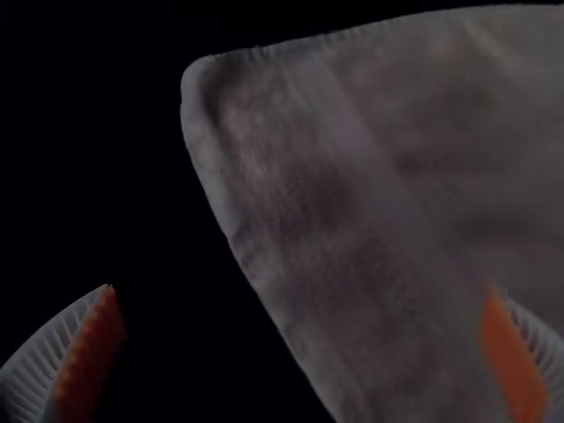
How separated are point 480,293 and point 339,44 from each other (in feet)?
0.540

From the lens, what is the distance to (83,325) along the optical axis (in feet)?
0.327

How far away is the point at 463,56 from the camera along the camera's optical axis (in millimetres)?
292

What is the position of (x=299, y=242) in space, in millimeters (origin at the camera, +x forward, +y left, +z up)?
(223, 2, -10)

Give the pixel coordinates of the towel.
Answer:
[317,195]

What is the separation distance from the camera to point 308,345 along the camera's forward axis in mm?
206

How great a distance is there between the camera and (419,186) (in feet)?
0.807

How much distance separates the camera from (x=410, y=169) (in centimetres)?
24.9

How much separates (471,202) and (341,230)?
0.250 feet

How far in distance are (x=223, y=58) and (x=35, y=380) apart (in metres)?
0.210

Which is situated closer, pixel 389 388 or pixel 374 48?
pixel 389 388

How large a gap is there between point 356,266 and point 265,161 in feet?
0.220

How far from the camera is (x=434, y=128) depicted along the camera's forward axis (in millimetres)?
263

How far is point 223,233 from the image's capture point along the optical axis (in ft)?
0.728

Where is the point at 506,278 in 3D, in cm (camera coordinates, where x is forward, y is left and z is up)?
(23.4, -10.6, -3.0)

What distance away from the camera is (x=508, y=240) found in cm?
24.3

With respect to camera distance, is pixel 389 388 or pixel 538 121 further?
pixel 538 121
